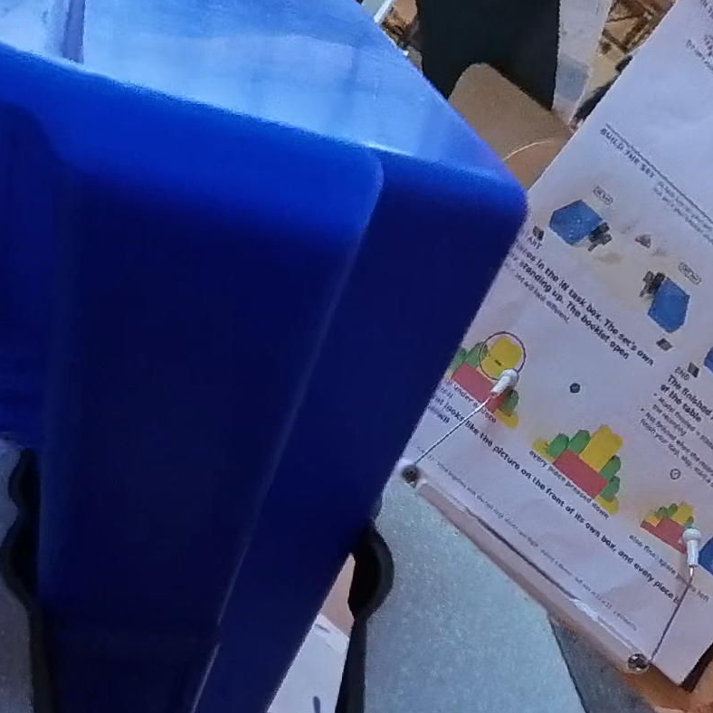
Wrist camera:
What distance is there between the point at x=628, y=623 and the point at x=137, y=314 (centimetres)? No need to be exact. 50
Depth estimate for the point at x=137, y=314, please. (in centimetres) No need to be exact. 6
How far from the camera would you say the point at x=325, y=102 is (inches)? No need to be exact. 3
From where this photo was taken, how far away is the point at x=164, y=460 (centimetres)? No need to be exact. 7
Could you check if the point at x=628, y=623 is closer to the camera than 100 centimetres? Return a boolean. True
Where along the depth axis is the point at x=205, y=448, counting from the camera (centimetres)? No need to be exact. 7
